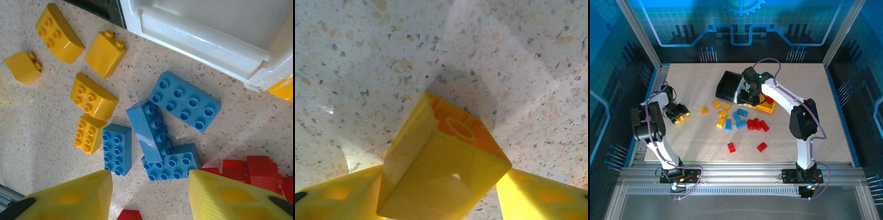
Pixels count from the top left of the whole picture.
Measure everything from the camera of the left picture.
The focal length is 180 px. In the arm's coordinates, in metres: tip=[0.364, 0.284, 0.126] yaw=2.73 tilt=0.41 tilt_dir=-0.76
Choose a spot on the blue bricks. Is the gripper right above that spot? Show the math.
Blue bricks: at (183, 101)
Where the gripper would land: (185, 120)
Error right in the image ≈ -0.004 m
Error up in the image ≈ 0.018 m
Image right, in the arm's axes = (cos(yaw), sin(yaw)) = (cos(2.73), sin(2.73)) = (-0.916, 0.400)
Image up, in the arm's axes = (-sin(yaw), cos(yaw)) = (-0.400, -0.916)
Move = error right × image right + error up × image up = -0.004 × (-0.916, 0.400) + 0.018 × (-0.400, -0.916) = (-0.004, -0.018) m
New position = tip + move = (0.364, 0.284) + (-0.004, -0.018) = (0.360, 0.266) m
Distance to move = √((-0.004)² + (-0.018)²) = 0.018 m
Lined up (within 0.02 m)? 0.018 < 0.02, so yes
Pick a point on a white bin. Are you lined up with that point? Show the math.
White bin: at (201, 41)
Where the gripper would land: (185, 120)
Error right in the image ≈ 0.013 m
Error up in the image ≈ 0.069 m
Image right, in the arm's axes = (cos(yaw), sin(yaw)) = (cos(2.73), sin(2.73)) = (-0.916, 0.400)
Image up, in the arm's axes = (-sin(yaw), cos(yaw)) = (-0.400, -0.916)
Move = error right × image right + error up × image up = 0.013 × (-0.916, 0.400) + 0.069 × (-0.400, -0.916) = (-0.040, -0.058) m
New position = tip + move = (0.364, 0.284) + (-0.040, -0.058) = (0.324, 0.226) m
Distance to move = √((-0.040)² + (-0.058)²) = 0.070 m
Lined up (within 0.02 m)? 0.070 ≥ 0.02, so no
